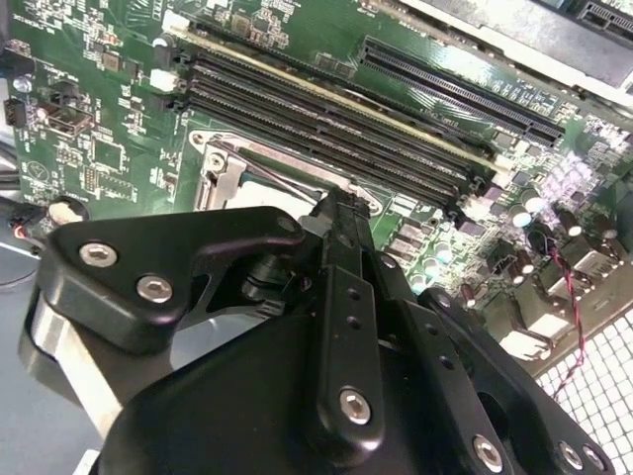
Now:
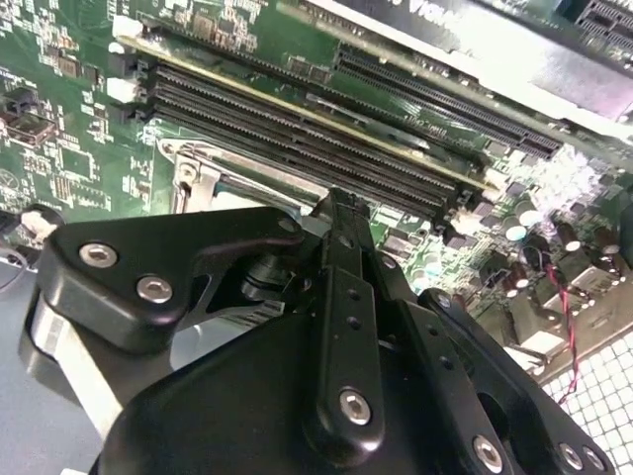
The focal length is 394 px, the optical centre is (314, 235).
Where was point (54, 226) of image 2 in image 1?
[79, 217]
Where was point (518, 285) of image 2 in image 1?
[524, 271]
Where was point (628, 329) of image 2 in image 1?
[629, 306]
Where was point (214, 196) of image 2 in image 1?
[239, 186]
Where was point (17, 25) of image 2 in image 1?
[67, 23]
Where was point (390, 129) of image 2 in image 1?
[409, 117]
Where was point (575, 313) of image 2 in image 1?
[578, 297]
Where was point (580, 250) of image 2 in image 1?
[581, 236]
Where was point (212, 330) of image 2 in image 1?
[226, 322]
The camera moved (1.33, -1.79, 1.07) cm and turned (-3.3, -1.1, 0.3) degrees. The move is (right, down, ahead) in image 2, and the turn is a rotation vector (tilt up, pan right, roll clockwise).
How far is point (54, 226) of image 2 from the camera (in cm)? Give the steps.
In image 1: (79, 217)
Lens distortion: small
Without the rotation = (79, 217) rotated by (3.3, 1.1, -0.3) degrees = (88, 196)
Parallax in x = 88 - 54 = 34 px
Pixels from centre = 88 - 314 = -226 px
Depth = (focal length * move right - pixels from centre * move ahead) / parallax = (394 * 1.33 - (-226) * 1.07) / 34 = (524.02 - (-241.82)) / 34 = 765.84 / 34 = 22.5 cm
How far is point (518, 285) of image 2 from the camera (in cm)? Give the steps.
In image 1: (524, 271)
Lens distortion: small
Without the rotation = (524, 271) rotated by (3.3, 1.1, -0.3) degrees = (533, 247)
Parallax in y = 247 - 285 = -38 px
Pixels from centre = 247 - 235 = 12 px
Depth = (focal length * move down - pixels from centre * move ahead) / parallax = (394 * (-1.79) - 12 * 1.07) / (-38) = (-705.26 - 12.84) / (-38) = -718.1 / (-38) = 18.9 cm
